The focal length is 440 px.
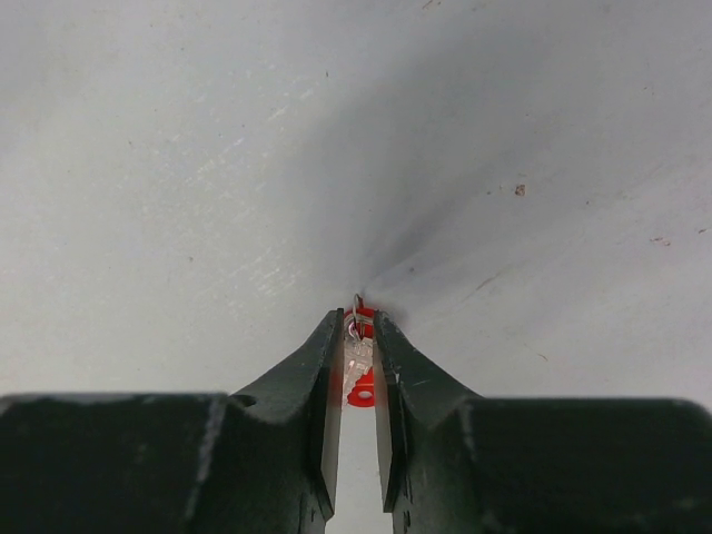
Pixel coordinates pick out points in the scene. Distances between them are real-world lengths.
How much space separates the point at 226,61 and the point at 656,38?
5.28 inches

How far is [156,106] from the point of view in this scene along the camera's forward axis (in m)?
0.14

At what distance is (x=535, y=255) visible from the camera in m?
0.16

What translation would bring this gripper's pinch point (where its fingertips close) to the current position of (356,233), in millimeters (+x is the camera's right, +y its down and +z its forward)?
(0, -30, 6)

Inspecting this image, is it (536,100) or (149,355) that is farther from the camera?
(149,355)

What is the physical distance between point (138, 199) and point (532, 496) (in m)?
0.15

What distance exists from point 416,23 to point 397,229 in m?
0.07

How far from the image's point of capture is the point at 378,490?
220mm

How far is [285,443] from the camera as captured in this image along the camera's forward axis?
0.05 m

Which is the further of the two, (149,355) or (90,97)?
(149,355)

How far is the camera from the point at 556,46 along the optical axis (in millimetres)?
134

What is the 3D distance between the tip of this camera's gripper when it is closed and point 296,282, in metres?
0.03

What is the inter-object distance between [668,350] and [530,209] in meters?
0.09

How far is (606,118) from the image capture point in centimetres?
14.1

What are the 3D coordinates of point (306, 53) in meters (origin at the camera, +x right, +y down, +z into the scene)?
(-0.017, -0.065, 0.131)

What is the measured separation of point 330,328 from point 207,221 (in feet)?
0.21

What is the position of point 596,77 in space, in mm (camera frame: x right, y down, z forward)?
(75, -61, 136)

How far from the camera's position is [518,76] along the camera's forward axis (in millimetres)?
135

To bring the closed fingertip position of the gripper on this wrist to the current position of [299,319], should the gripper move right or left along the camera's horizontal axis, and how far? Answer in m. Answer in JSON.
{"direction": "left", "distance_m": 0.023}

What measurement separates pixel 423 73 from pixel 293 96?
41 millimetres

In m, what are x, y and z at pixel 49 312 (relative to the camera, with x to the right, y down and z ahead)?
(-0.121, 0.016, 0.166)

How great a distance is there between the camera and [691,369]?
0.19 metres

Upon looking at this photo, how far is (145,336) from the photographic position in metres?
0.17

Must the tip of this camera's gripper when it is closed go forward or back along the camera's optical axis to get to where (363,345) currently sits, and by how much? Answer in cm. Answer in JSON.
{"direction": "forward", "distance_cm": 2.2}
